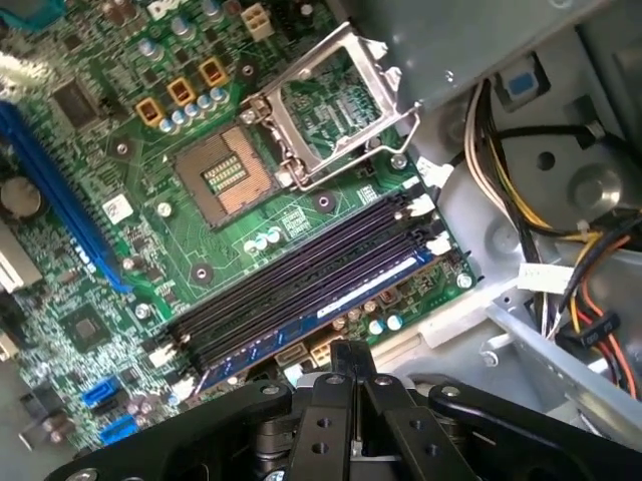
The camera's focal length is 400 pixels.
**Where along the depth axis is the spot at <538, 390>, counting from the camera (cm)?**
Roughly 21.9 cm

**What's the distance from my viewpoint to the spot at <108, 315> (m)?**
Roughly 0.213 m

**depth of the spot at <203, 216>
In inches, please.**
Roughly 8.0 in

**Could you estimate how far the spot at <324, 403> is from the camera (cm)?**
Roughly 10.3 cm

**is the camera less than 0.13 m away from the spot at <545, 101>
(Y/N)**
N

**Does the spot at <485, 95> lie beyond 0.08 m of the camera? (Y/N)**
Y

